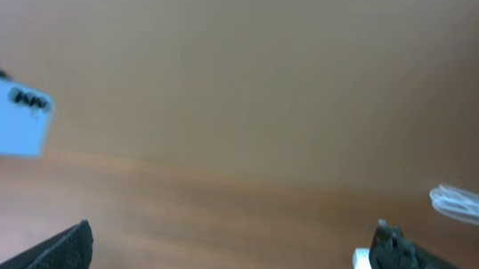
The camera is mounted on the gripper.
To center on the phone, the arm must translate left.
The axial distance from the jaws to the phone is 17.1 centimetres.
